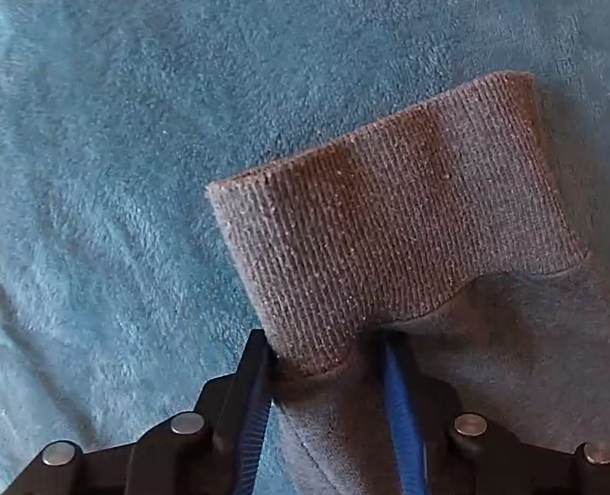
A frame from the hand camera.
**In this image, which is closer: the point at (314, 211) or the grey sweater located at (515, 338)?**
The point at (314, 211) is closer.

**Using depth, how far is the grey sweater located at (515, 338) from the blue blanket located at (190, 70)?**
They're about 6.2 in apart.

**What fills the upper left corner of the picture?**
A fuzzy blue blanket

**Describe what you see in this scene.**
A grey garment with a wide ribbed band lies on a soft, fuzzy blue blanket. A black gripper with blue pads on its fingers reaches in from the bottom, with its fingertips at the garment just below the band.

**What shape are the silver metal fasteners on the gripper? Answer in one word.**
Round

**How far is the point at (552, 309) from me, looking through this camera?**
Looks like 6.3 in.

